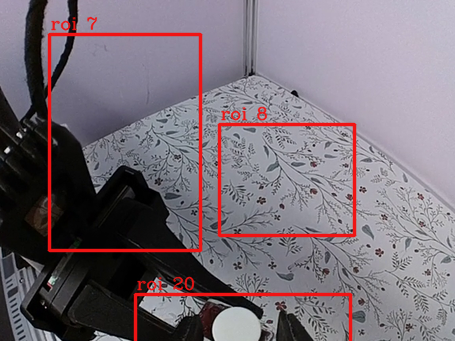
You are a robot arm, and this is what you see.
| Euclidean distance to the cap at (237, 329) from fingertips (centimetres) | 2.0 |
